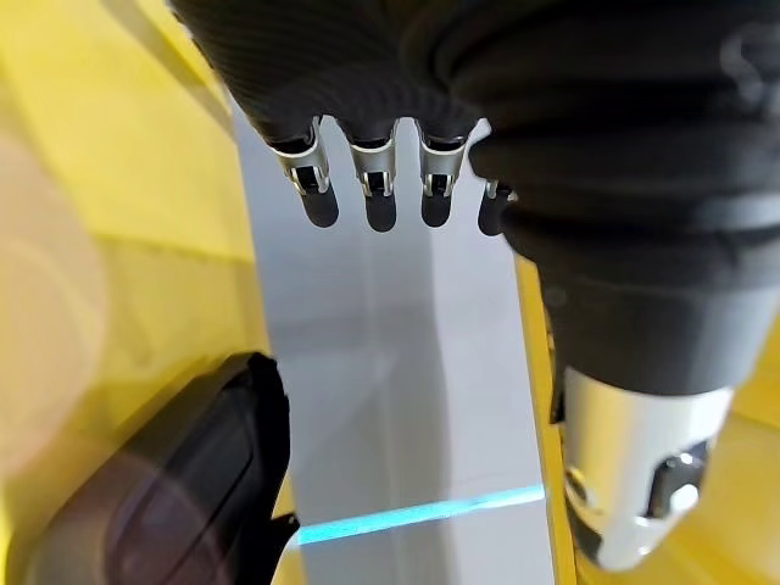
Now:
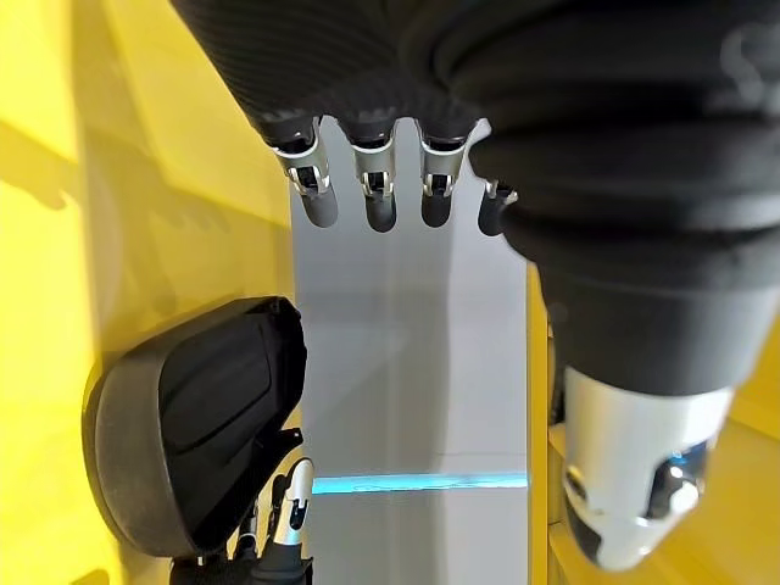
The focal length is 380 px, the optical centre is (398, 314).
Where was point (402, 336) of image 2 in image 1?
[392, 358]
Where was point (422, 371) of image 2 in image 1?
[416, 392]
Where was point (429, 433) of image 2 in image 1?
[431, 457]
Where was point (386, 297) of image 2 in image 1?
[371, 319]
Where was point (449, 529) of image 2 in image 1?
[462, 556]
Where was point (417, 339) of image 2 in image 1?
[408, 359]
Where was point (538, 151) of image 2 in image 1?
on the gripper
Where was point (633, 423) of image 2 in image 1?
on the gripper
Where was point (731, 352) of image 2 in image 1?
on the gripper
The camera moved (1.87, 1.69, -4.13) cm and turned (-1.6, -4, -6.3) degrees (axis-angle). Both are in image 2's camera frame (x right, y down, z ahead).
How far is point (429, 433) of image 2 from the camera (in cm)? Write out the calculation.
In image 1: (431, 457)
Lens distortion: small
Without the rotation = (431, 457) rotated by (1.6, 4, 6.3) degrees = (442, 450)
Parallax in y = 450 - 433 = 17 px
Pixels from centre = 450 - 314 = 136 px
Depth = (focal length · move down - pixels from centre · move ahead) / parallax = (380 · 1.69 - 136 · (-4.13)) / 17 = (642.2 - (-561.68)) / 17 = 1203.88 / 17 = 70.8 cm
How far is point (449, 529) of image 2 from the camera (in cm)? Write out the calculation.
In image 1: (462, 556)
Lens distortion: small
Without the rotation = (462, 556) rotated by (1.6, 4, 6.3) degrees = (462, 551)
Parallax in y = 551 - 529 = 22 px
Pixels from centre = 551 - 314 = 237 px
Depth = (focal length · move down - pixels from centre · move ahead) / parallax = (380 · 1.69 - 237 · (-4.13)) / 22 = (642.2 - (-978.81)) / 22 = 1621.01 / 22 = 73.7 cm
